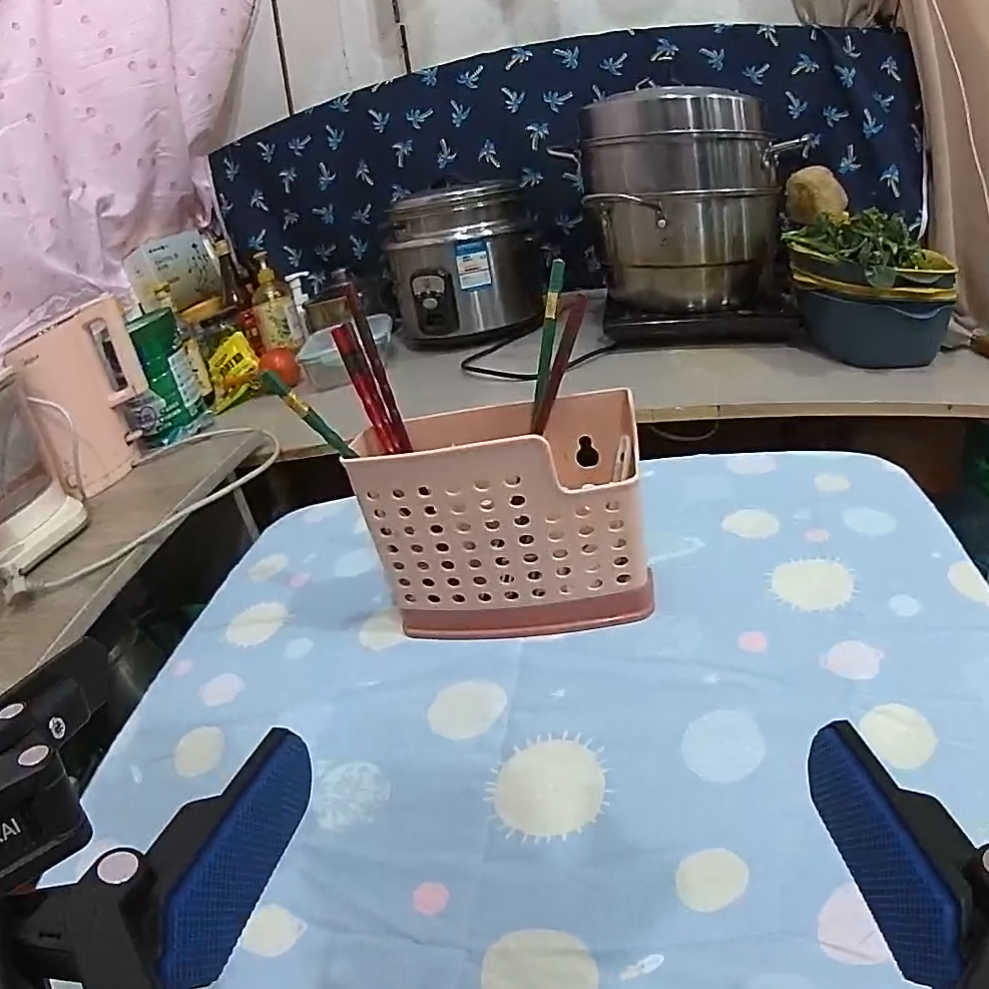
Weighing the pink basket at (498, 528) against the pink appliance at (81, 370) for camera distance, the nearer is the pink basket.
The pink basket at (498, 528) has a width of 0.179 m.
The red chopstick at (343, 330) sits 0.392 m from the camera.
